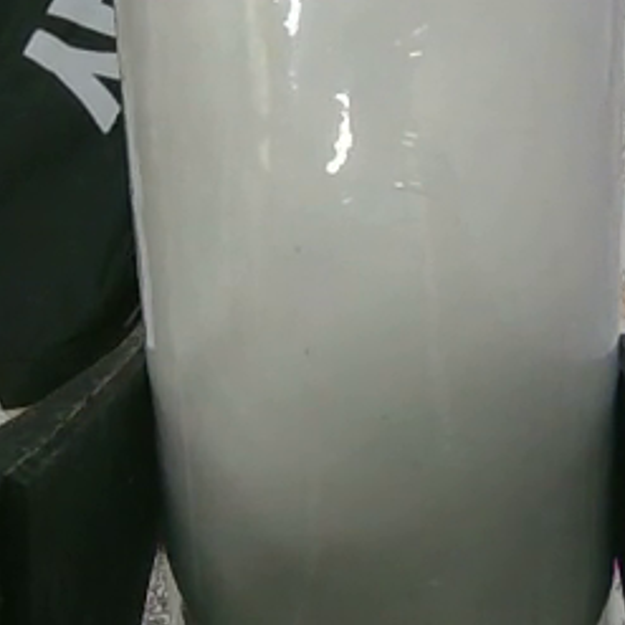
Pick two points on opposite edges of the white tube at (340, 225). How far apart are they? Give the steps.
Physical span ≈ 5.4 cm
Edge pixels: (135, 225), (621, 225)
Apparent span = 621 - 135 = 486 px
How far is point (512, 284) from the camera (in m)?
0.100
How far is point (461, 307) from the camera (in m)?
0.098
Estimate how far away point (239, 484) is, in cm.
10.5
